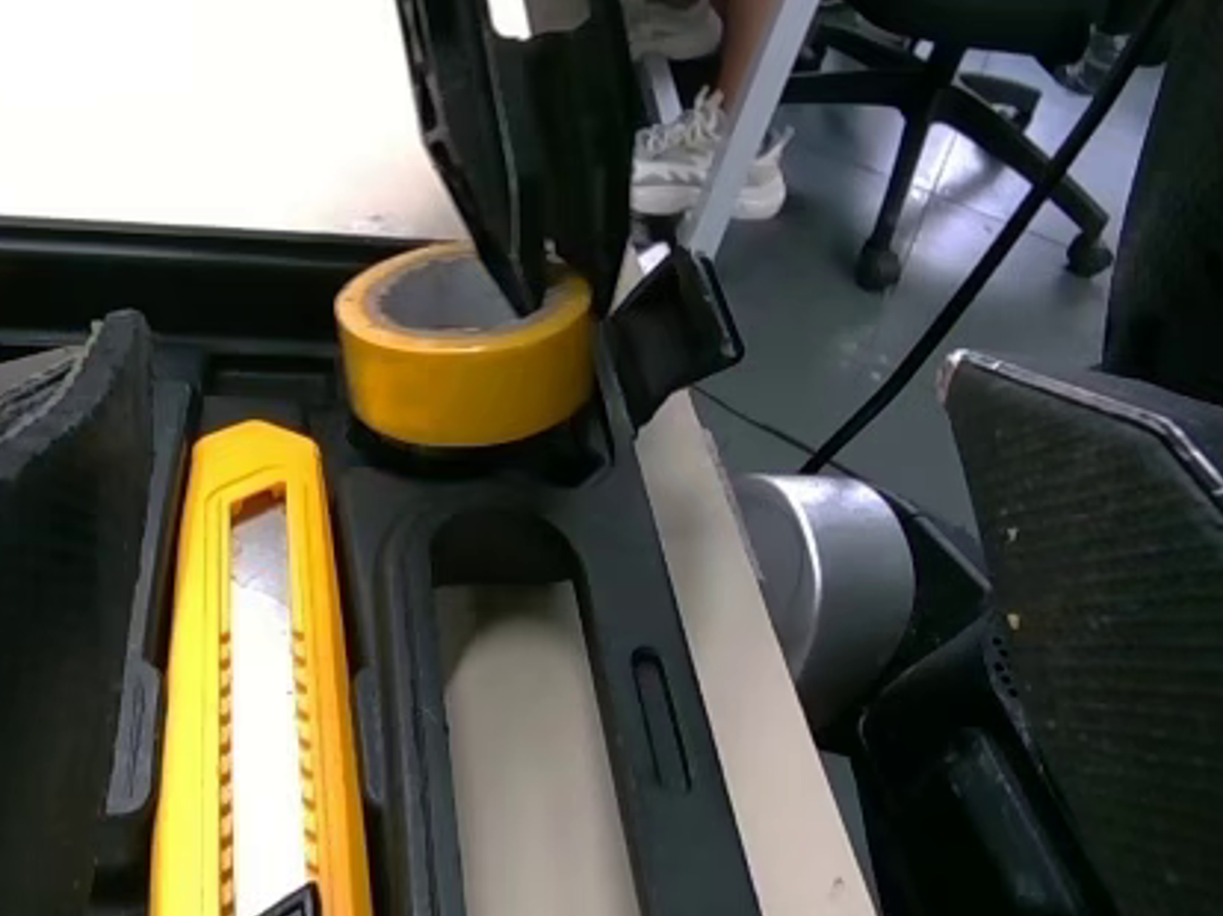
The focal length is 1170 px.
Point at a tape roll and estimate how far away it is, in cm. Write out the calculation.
Position in the image: (447, 370)
Edges: (344, 347), (589, 347)
Apparent span = 589 - 344 = 245 px
Real span ≈ 4.4 cm
Depth = focal length · real span / apparent span = 1170 · 4.4 / 245 = 21.0 cm
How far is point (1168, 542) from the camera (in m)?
0.071
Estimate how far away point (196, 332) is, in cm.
24.3
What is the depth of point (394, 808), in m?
0.165
